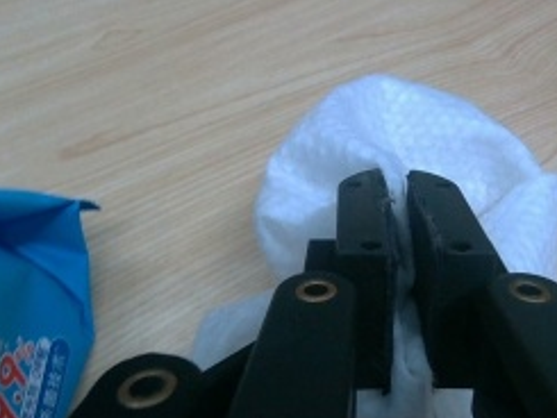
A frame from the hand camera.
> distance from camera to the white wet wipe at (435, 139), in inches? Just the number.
5.2
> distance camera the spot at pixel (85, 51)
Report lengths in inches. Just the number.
8.6
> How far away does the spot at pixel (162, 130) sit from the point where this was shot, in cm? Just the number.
18.6
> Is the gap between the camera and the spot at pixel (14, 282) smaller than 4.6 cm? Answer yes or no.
no
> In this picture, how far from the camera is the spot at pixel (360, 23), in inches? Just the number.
8.5
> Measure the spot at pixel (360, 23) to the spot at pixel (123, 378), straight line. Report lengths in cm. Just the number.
19.5
